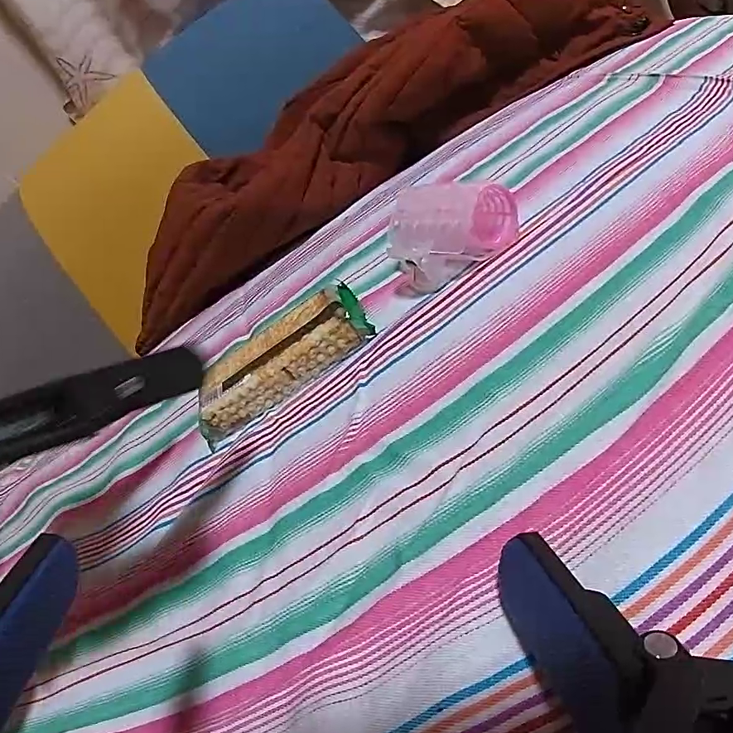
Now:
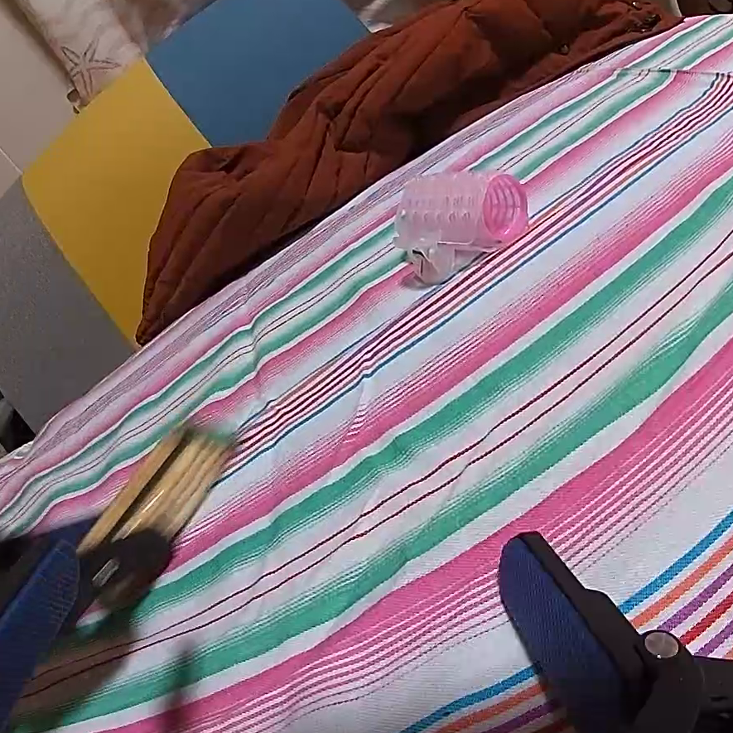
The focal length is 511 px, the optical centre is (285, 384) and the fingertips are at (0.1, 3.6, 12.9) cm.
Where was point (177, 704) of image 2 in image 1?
[186, 706]
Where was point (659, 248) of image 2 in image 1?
[647, 253]
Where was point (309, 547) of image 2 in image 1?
[308, 551]
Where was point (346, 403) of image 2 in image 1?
[342, 412]
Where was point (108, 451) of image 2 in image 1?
[110, 461]
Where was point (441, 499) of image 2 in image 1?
[433, 503]
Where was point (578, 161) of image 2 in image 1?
[568, 169]
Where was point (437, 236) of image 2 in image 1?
[429, 246]
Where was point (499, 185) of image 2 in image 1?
[490, 195]
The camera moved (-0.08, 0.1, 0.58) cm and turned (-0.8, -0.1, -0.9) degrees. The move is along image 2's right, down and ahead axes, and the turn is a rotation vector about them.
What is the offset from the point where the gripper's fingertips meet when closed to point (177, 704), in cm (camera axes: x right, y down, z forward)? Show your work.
Same point in image 1: (186, 706)
Lens distortion: too large to triangulate
Depth by eye ≈ 14.1 cm
Right of the camera ≈ -3.6 cm
Down from the camera ≈ 10.5 cm
Offset = (right, down, depth) − fingertips = (-3.6, 10.5, 14.1) − (0.1, 3.6, 12.9) = (-3.7, 6.9, 1.2) cm
Would closing now pinch that exact spot? no
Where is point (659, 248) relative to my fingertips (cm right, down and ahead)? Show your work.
Same point in image 1: (647, 253)
Lens distortion: too large to triangulate
Depth by eye ≈ 14.9 cm
Right of the camera ≈ 14.1 cm
Down from the camera ≈ -5.1 cm
Offset = (right, down, depth) − fingertips = (14.1, -5.1, 14.9) − (0.1, 3.6, 12.9) = (14.0, -8.7, 2.0) cm
Would closing now pinch that exact spot? no
